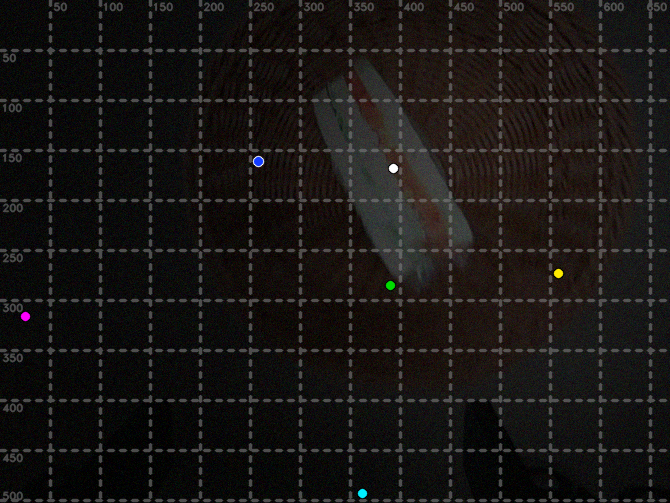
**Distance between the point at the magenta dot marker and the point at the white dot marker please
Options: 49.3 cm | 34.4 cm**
34.4 cm

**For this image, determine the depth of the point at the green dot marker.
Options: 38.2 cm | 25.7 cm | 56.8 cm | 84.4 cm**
38.2 cm

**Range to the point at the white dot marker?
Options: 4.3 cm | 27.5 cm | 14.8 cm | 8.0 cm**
27.5 cm

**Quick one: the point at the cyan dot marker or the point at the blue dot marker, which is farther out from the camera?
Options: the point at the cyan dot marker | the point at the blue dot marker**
the point at the cyan dot marker

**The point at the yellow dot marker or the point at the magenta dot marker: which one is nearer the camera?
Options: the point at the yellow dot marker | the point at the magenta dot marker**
the point at the yellow dot marker

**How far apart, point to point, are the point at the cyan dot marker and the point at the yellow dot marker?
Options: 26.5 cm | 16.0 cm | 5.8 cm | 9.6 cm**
26.5 cm

